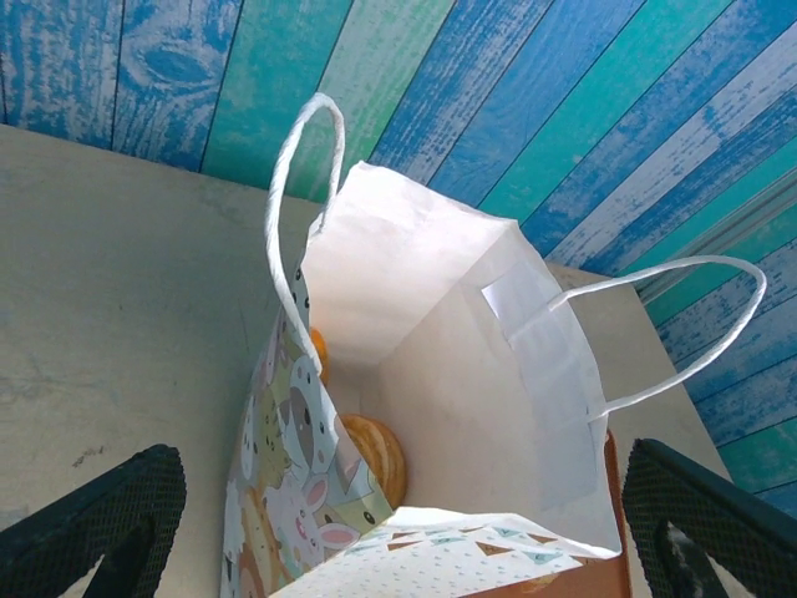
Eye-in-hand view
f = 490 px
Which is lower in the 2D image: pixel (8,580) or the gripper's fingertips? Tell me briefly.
Pixel (8,580) is lower in the 2D image.
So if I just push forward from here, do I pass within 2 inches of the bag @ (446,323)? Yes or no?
no
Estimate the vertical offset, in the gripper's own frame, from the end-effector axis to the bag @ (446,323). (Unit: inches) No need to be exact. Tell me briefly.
Go 5 inches down.
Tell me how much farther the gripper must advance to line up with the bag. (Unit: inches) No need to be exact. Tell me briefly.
Approximately 10 inches.
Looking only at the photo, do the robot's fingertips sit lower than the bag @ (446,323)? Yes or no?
Yes.
